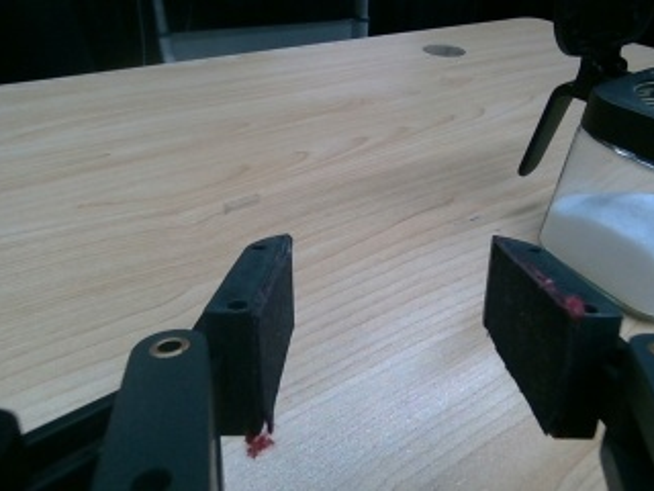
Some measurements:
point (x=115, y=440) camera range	51 millimetres.
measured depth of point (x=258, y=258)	90 millimetres.
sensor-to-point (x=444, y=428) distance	148 millimetres.
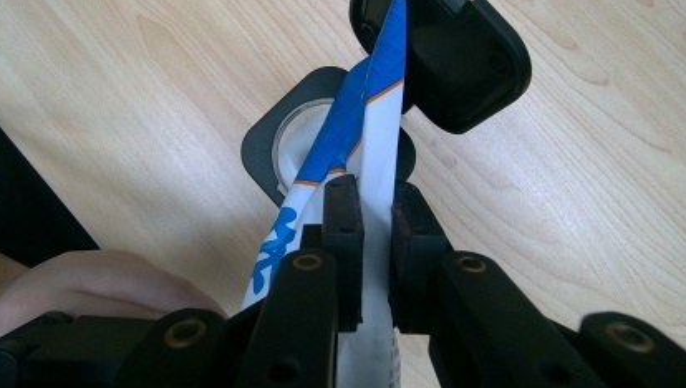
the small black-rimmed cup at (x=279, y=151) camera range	184 millimetres.
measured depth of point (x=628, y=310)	258 millimetres.
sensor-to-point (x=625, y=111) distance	255 millimetres.
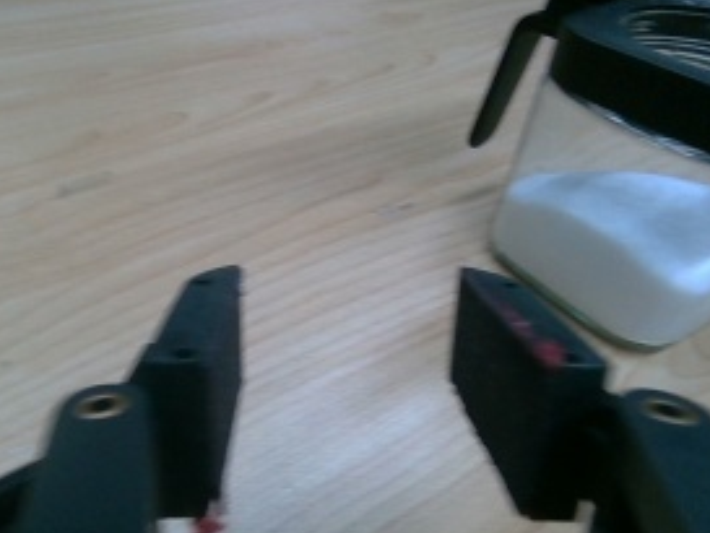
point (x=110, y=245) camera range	195 millimetres.
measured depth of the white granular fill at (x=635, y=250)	170 millimetres.
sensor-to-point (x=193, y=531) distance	124 millimetres.
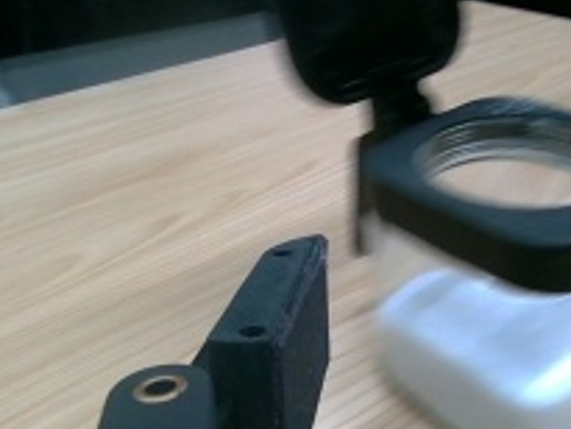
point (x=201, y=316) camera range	248 millimetres.
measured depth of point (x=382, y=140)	179 millimetres.
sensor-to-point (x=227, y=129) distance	411 millimetres.
